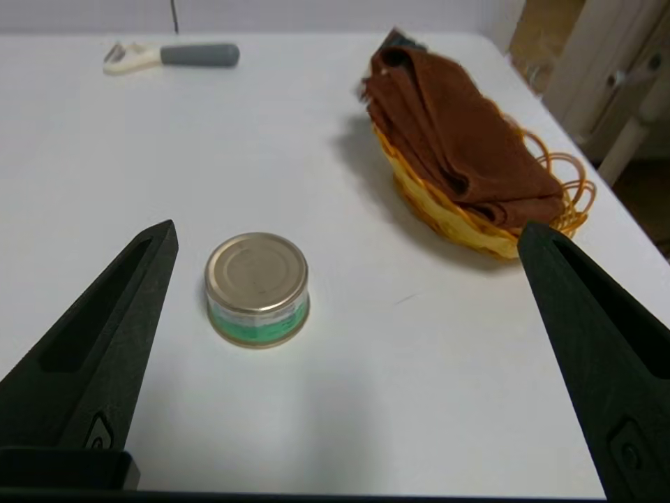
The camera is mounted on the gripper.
Q1. Locate the soft brown folded towel and estimate the distance from the camera (meters).
A1. (456, 136), 0.306 m

Q2. How much distance separates the camera from the woven yellow basket near (449, 213)?
A2. 0.296 m

Q3. Would you say point (435, 273) sits under 0.2 m away from the camera? Write 1 for yes and 0 for no.
A3. 0

Q4. Point to a round tin can.
A4. (257, 287)

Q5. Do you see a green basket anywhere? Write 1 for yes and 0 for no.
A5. 0

Q6. I'm trying to tell which is farther from the camera, point (211, 200) or point (357, 116).
A6. point (357, 116)

